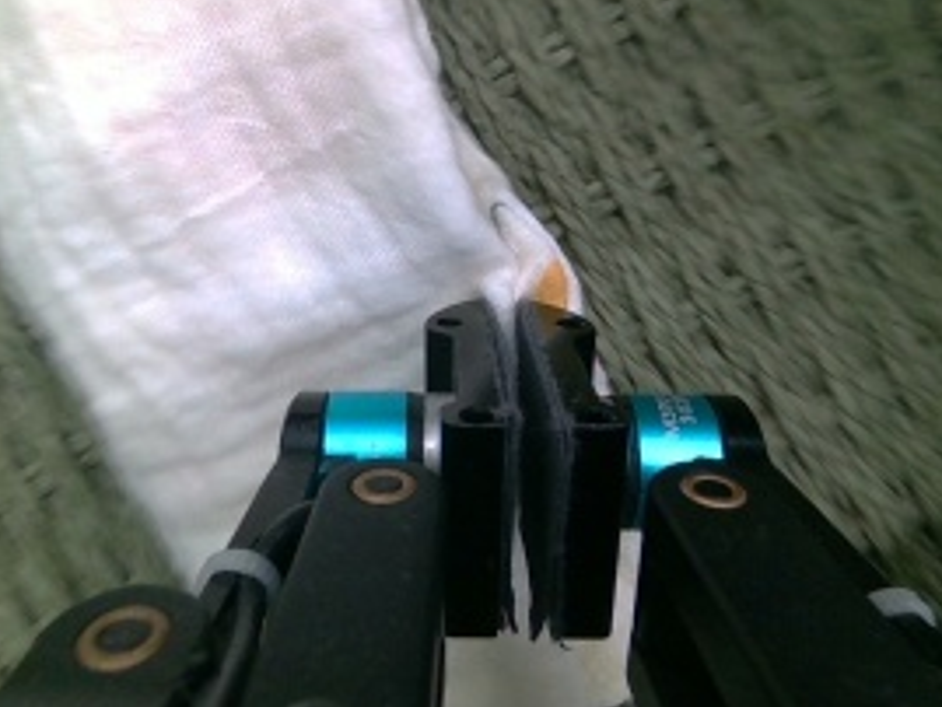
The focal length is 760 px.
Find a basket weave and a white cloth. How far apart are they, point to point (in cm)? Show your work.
Basket weave: pixel (870, 250), depth ≈ 13.2 cm
White cloth: pixel (246, 197), depth ≈ 12.7 cm
Gap in the image plane ≈ 10.7 cm
Depth gap = 13.2 - 12.7 = 0.5 cm
Distance = √(gap in the image plane² + depth gap²) = √(10.7² + 0.5²) = 10.7 cm
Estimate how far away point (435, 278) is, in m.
0.112
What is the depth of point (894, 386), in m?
0.137
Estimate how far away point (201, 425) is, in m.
0.119
